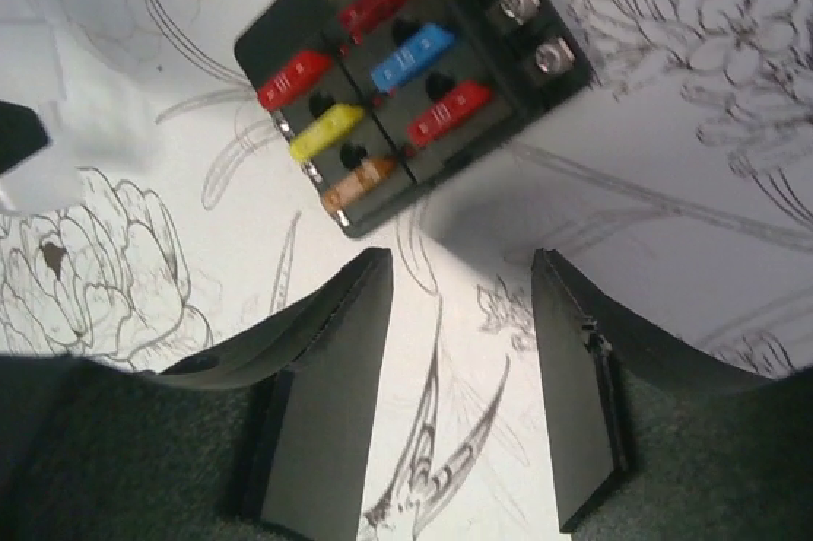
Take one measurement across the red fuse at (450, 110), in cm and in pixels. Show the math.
Actual size ≈ 2.0 cm
Edges: (412, 141), (483, 86)
Size in the image = √((483 - 412)² + (141 - 86)²) = 90 px
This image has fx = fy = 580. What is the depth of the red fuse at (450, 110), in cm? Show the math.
Depth = focal length × actual size / size in the image = 580 × 2.0 / 90 = 12.9 cm
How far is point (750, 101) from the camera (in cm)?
12.7
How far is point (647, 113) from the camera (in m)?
0.136
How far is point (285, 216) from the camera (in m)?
0.184
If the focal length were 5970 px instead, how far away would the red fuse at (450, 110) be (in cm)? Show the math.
Depth = focal length × actual size / size in the image = 5970 × 2.0 / 90 = 132.7 cm
